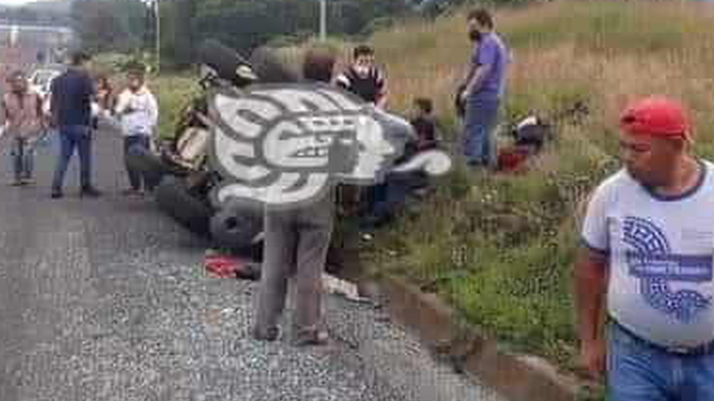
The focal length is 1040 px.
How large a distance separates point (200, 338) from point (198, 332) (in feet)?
0.47

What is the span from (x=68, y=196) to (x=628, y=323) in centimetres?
1055

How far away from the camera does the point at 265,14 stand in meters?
60.2

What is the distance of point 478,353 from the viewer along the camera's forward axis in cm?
610

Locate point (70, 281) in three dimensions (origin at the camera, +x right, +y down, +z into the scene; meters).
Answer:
(-2.20, 0.62, 7.95)

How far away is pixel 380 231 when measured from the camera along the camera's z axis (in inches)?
349

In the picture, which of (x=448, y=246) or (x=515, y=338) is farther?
(x=448, y=246)

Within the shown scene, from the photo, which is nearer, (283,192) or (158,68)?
(283,192)

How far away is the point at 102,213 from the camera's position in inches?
460

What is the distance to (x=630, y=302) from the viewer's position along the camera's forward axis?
3.66m

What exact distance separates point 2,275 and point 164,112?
18.1 metres

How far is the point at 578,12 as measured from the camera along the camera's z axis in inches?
675

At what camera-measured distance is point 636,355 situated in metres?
3.71

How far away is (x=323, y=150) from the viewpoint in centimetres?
721

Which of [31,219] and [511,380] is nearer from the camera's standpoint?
[511,380]

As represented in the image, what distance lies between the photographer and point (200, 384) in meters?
5.54

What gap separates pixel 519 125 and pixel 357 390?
493 cm

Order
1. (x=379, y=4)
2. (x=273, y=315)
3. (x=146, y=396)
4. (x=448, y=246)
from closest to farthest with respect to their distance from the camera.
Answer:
(x=146, y=396) → (x=273, y=315) → (x=448, y=246) → (x=379, y=4)

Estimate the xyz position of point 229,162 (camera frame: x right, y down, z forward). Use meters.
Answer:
(-1.04, -0.31, 8.40)

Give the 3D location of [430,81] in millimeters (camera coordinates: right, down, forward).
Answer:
(1026, -1659, 14450)

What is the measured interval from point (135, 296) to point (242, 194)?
1356 mm

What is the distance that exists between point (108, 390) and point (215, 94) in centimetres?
385

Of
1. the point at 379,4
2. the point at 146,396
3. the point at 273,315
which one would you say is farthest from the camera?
the point at 379,4
